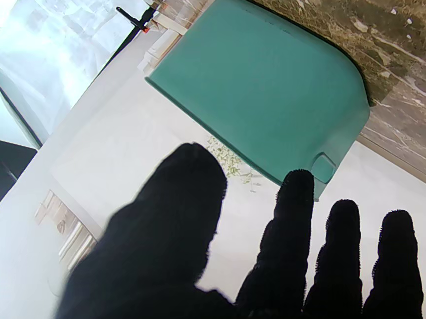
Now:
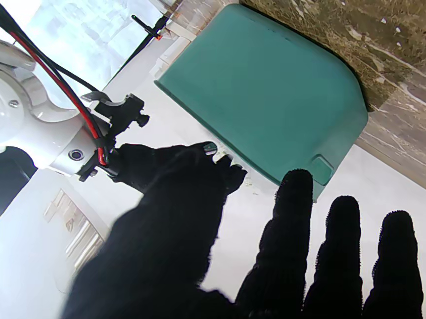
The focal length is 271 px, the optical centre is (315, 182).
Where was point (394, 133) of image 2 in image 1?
[396, 128]
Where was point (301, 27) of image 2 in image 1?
[300, 18]
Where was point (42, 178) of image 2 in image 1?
[30, 179]
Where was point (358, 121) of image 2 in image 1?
[360, 117]
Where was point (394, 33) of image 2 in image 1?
[404, 25]
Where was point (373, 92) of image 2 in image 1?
[376, 87]
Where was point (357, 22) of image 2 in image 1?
[364, 14]
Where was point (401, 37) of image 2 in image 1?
[412, 29]
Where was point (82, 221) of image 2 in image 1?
[74, 223]
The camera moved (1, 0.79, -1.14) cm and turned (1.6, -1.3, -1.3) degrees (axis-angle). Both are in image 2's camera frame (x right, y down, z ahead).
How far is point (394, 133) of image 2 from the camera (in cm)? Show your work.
In image 1: (396, 128)
Lens distortion: small
With the camera's turn undone = (396, 128) rotated by (-1.6, 1.3, 1.3) degrees = (403, 137)
Parallax in x = 403 - 394 = 9 px, too small to triangulate
Depth: about 39.1 cm
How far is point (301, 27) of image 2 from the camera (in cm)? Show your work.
In image 1: (300, 18)
Lens distortion: small
With the camera's turn undone = (300, 18) rotated by (-1.6, 1.3, 1.3) degrees = (310, 28)
Parallax in x = 310 - 301 = 9 px, too small to triangulate
Depth: about 28.8 cm
